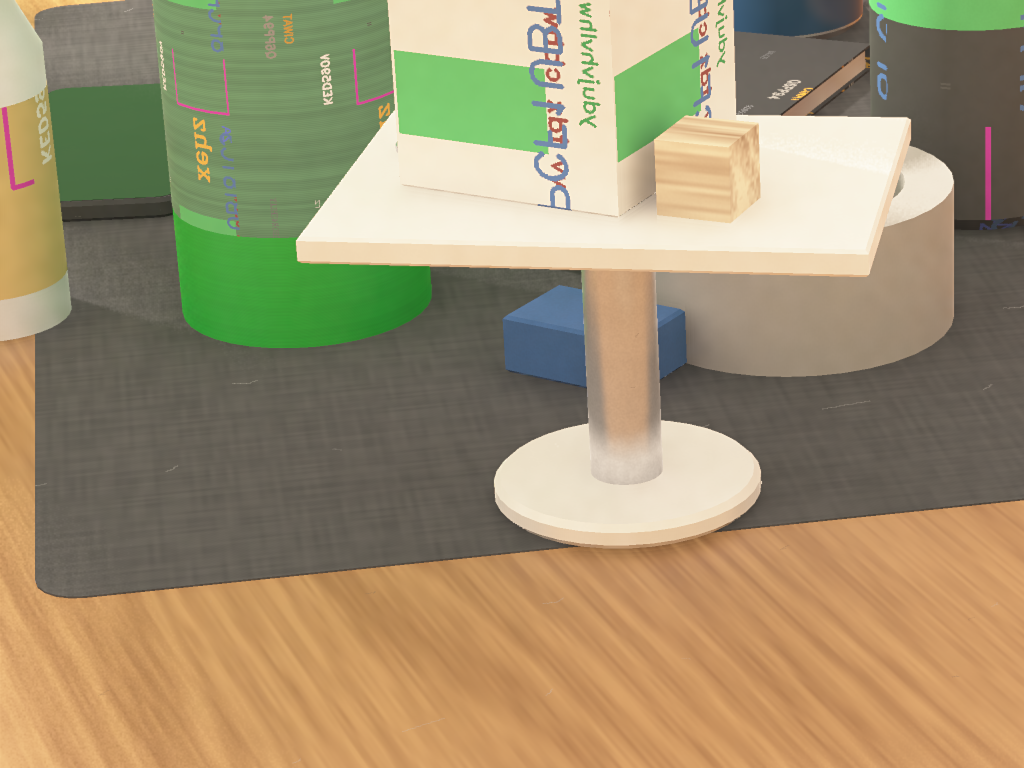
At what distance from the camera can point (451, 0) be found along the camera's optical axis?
959mm

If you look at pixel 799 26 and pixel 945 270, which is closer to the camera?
pixel 945 270

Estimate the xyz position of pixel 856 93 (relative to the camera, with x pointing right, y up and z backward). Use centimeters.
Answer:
(14.0, 11.8, -138.0)

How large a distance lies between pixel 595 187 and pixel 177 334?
0.852 feet

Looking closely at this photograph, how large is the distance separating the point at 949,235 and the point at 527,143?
0.22 m

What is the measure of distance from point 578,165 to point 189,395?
21.7 cm

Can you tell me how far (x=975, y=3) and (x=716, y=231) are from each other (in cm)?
28.1

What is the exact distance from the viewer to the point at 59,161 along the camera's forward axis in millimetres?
1327

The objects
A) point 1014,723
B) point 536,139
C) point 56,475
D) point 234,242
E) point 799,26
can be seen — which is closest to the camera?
point 1014,723

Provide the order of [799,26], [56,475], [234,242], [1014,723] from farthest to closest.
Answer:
[799,26]
[234,242]
[56,475]
[1014,723]

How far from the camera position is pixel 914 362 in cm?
111.4

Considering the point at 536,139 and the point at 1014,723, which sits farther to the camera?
the point at 536,139

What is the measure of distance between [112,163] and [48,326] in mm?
153

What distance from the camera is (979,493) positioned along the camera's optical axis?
40.06 inches

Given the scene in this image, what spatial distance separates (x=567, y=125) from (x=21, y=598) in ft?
0.69

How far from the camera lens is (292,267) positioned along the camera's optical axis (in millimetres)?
1144

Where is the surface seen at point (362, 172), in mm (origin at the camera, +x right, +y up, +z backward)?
(-44, 63, -1005)

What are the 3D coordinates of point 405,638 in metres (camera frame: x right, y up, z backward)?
(-0.030, -0.071, -0.950)

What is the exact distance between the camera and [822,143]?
1008mm

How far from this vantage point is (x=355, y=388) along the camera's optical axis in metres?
1.12

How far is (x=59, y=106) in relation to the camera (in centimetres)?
139.3

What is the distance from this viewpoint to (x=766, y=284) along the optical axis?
1098 millimetres
